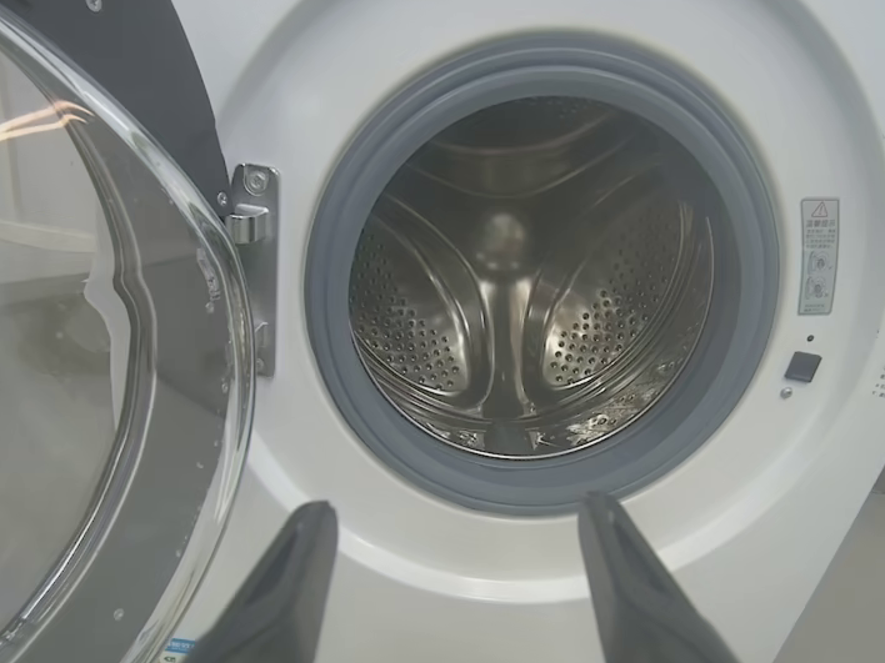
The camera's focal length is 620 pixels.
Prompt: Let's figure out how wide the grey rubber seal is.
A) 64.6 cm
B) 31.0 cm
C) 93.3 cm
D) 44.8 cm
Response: B

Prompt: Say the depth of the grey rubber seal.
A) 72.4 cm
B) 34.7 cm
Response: B

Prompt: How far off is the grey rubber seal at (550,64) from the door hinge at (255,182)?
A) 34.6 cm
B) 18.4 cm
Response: B

